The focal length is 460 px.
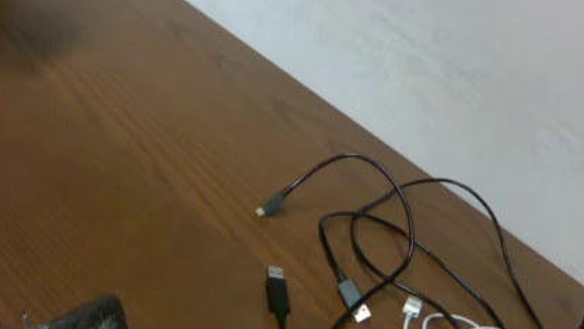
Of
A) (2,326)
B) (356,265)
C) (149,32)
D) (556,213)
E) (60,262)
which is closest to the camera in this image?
(2,326)

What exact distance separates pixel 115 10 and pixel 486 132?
0.508 meters

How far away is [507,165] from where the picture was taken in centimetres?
56.1

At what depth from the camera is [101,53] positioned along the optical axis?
516 millimetres

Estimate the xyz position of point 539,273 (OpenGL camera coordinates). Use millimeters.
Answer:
(300, -132, -513)

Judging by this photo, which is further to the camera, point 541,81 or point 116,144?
point 541,81

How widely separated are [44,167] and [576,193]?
1.837 ft

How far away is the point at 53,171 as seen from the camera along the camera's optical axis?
1.144ft

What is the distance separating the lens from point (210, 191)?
0.400 m

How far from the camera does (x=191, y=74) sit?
0.560 m

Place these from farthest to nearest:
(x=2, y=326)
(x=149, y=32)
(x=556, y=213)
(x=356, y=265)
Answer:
(x=149, y=32), (x=556, y=213), (x=356, y=265), (x=2, y=326)

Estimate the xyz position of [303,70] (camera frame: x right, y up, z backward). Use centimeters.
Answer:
(1.9, 13.9, -68.4)

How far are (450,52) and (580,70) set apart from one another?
154 mm

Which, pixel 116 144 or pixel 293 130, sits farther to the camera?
pixel 293 130

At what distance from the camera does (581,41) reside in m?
0.484

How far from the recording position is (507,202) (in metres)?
0.573

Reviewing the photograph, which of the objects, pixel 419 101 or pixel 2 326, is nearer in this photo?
pixel 2 326

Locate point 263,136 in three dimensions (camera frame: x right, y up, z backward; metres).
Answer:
(-0.029, 0.031, -0.511)

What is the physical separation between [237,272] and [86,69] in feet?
0.907

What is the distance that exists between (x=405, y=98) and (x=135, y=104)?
1.121 feet

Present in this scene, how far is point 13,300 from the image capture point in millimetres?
259

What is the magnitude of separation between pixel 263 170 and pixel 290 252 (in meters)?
0.110

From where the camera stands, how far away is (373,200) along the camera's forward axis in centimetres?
49.4
